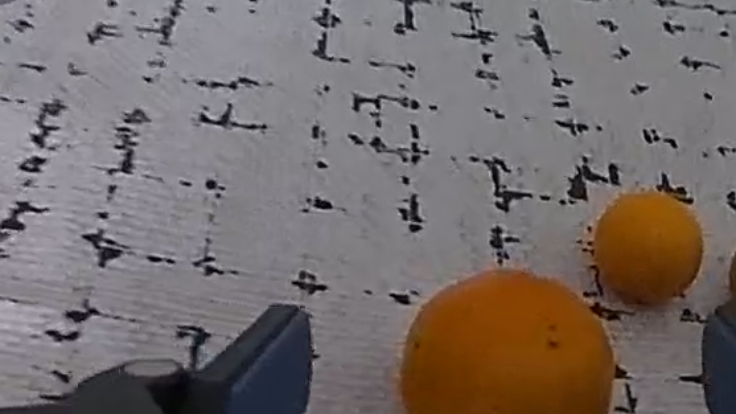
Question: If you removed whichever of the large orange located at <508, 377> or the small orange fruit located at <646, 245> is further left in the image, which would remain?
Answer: the small orange fruit

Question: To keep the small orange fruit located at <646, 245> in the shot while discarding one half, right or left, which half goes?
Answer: left

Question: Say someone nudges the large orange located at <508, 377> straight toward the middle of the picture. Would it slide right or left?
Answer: left

